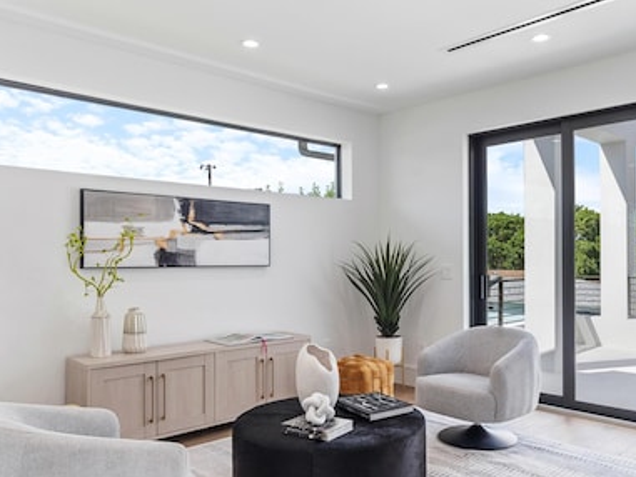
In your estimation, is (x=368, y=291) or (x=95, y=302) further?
(x=368, y=291)

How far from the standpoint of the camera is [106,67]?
4160 mm

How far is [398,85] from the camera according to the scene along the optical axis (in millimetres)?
4987

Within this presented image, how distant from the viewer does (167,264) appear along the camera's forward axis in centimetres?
432

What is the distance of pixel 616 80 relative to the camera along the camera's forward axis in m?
4.10

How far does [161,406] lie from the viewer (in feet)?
12.5

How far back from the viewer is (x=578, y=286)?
4367 mm

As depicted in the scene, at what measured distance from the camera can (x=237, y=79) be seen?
4.84 meters

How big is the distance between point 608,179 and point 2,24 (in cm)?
426

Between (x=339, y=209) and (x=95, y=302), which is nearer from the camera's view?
(x=95, y=302)

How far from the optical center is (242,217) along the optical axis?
4762mm

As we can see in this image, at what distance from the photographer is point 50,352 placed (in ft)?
12.5

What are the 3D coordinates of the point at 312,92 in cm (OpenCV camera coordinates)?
(-3, -130, 520)

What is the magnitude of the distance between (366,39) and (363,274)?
2374mm

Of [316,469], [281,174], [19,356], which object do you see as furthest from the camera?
[281,174]

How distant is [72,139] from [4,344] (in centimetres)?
142

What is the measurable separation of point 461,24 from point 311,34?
0.99 meters

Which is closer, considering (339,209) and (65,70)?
(65,70)

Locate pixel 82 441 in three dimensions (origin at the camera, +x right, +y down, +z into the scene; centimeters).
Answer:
(-78, 68, 193)

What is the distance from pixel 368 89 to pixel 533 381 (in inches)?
115

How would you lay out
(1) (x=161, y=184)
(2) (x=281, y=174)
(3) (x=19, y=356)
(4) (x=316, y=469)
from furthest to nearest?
1. (2) (x=281, y=174)
2. (1) (x=161, y=184)
3. (3) (x=19, y=356)
4. (4) (x=316, y=469)

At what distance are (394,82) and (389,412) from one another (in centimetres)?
304

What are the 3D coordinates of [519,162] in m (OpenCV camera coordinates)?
(1.79, -0.67, 4.92)
